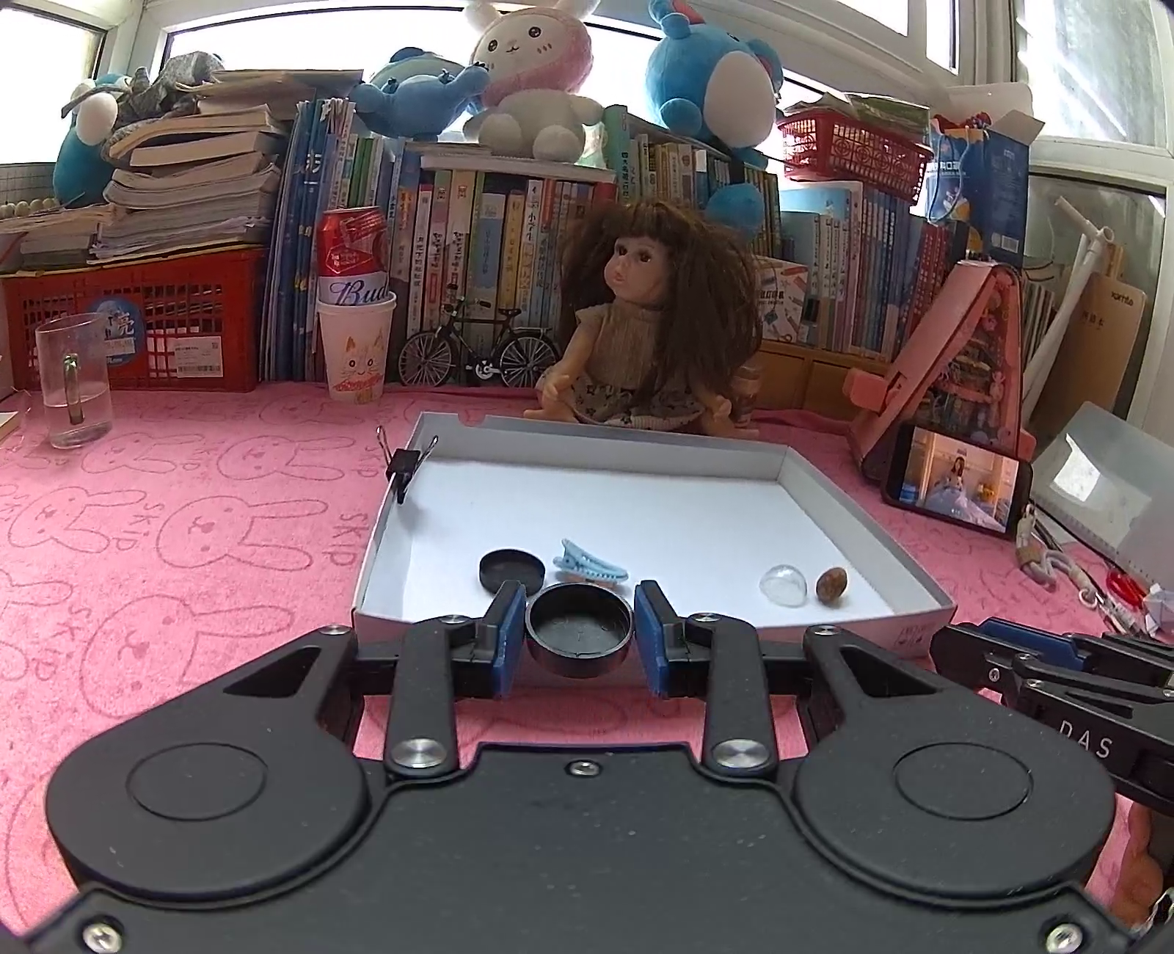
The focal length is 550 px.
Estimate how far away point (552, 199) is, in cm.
54.0
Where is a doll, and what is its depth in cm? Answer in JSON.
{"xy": [658, 286], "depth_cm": 47.3}
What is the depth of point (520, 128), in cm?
52.9
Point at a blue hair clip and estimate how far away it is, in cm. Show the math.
Position in the image: (577, 561)
Edge pixels: (563, 554), (619, 582)
Size in the image = √((619 - 563)² + (582 - 554)²) = 63 px
Real size ≈ 3.3 cm
Depth = focal length · real size / size in the image = 550 · 3.3 / 63 = 28.8 cm
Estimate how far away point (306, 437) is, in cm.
40.5
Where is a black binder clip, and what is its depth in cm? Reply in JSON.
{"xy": [401, 461], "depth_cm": 30.5}
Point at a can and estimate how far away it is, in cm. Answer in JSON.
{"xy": [352, 236], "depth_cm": 41.5}
